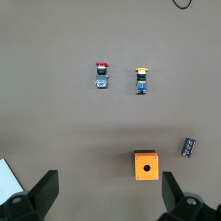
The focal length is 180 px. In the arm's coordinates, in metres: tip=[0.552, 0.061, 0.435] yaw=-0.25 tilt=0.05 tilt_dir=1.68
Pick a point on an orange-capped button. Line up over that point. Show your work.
Orange-capped button: pixel (141, 81)
Going straight down, the gripper lands at: (121, 120)
Error right in the picture ≈ 0.063 m
Error up in the picture ≈ 0.125 m
Picture right, in the arm's axes = (cos(yaw), sin(yaw)) = (cos(-0.25), sin(-0.25)) = (0.969, -0.247)
Picture up, in the arm's axes = (-sin(yaw), cos(yaw)) = (0.247, 0.969)
Move = error right × picture right + error up × picture up = 0.063 × (0.969, -0.247) + 0.125 × (0.247, 0.969) = (0.092, 0.106) m
New position = tip + move = (0.552, 0.061) + (0.092, 0.106) = (0.644, 0.167) m
Length of the move = √(0.092² + 0.106²) = 0.140 m
Lined up to begin with (within 0.02 m)? 0.140 ≥ 0.02, so no
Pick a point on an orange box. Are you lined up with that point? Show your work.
Orange box: pixel (146, 166)
Going straight down, the gripper lands at: (121, 120)
Error right in the picture ≈ 0.078 m
Error up in the picture ≈ -0.142 m
Picture right, in the arm's axes = (cos(yaw), sin(yaw)) = (cos(-0.25), sin(-0.25)) = (0.969, -0.247)
Picture up, in the arm's axes = (-sin(yaw), cos(yaw)) = (0.247, 0.969)
Move = error right × picture right + error up × picture up = 0.078 × (0.969, -0.247) + (-0.142) × (0.247, 0.969) = (0.041, -0.157) m
New position = tip + move = (0.552, 0.061) + (0.041, -0.157) = (0.593, -0.096) m
Length of the move = √(0.041² + (-0.157)²) = 0.162 m
Lined up (within 0.02 m)? 0.162 ≥ 0.02, so no
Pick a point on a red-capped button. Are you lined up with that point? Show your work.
Red-capped button: pixel (101, 76)
Going straight down, the gripper lands at: (121, 120)
Error right in the picture ≈ -0.060 m
Error up in the picture ≈ 0.145 m
Picture right, in the arm's axes = (cos(yaw), sin(yaw)) = (cos(-0.25), sin(-0.25)) = (0.969, -0.247)
Picture up, in the arm's axes = (-sin(yaw), cos(yaw)) = (0.247, 0.969)
Move = error right × picture right + error up × picture up = -0.060 × (0.969, -0.247) + 0.145 × (0.247, 0.969) = (-0.022, 0.155) m
New position = tip + move = (0.552, 0.061) + (-0.022, 0.155) = (0.530, 0.216) m
Length of the move = √((-0.022)² + 0.155²) = 0.157 m
Lined up (within 0.02 m)? 0.157 ≥ 0.02, so no
